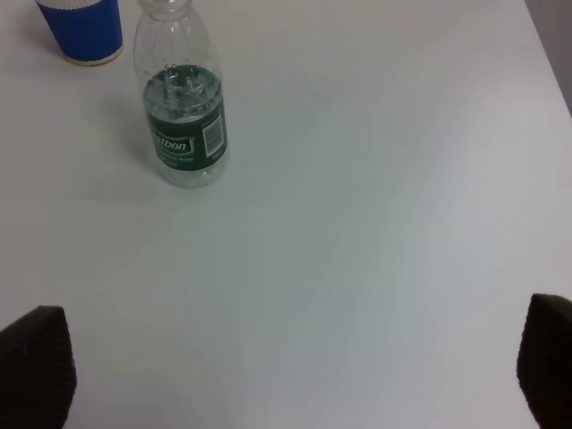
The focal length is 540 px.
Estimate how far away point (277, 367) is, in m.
0.358
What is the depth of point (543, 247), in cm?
42.1
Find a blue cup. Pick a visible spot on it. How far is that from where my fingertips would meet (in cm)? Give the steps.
Where the fingertips would meet: pixel (304, 355), depth ≈ 12.0 cm
Blue cup: pixel (85, 30), depth ≈ 50.0 cm
Forward = object depth − fingertip depth = 50.0 − 12.0 = 38.0 cm
Right of the fingertips ≈ -18.7 cm
Down from the fingertips ≈ -20.2 cm
Distance = √(forward² + right² + down²) = √(38.0² + (-18.7)² + (-20.2)²) = 46.9 cm
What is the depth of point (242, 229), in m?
0.425
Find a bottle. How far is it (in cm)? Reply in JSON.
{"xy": [183, 117], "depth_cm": 38.1}
